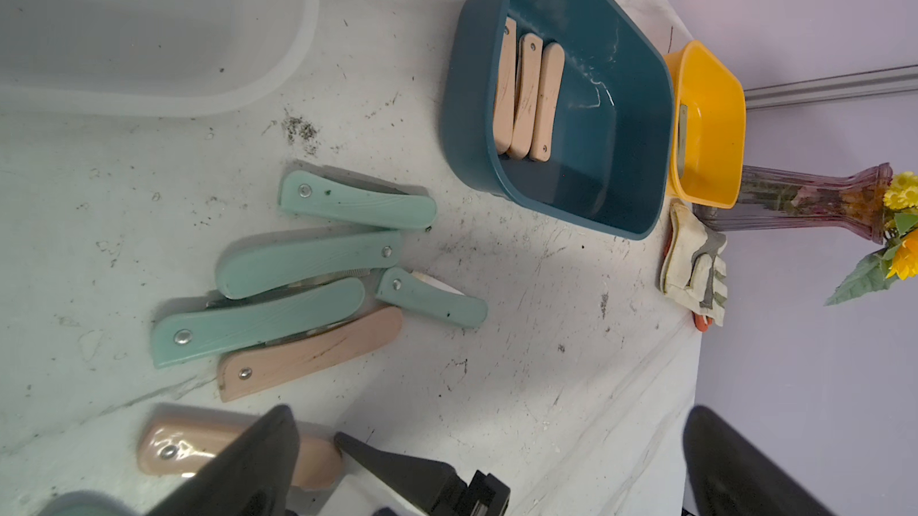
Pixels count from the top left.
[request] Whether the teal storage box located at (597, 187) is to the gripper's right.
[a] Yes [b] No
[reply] a
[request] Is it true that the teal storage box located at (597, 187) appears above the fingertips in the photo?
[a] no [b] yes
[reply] b
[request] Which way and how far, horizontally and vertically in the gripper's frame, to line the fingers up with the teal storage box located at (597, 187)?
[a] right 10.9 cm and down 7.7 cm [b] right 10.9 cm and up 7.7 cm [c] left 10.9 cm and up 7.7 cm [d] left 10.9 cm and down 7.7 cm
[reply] a
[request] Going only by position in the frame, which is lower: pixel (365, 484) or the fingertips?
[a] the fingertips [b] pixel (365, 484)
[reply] b
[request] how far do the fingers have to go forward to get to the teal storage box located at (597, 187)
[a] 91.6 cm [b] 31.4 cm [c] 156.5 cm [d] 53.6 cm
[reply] b
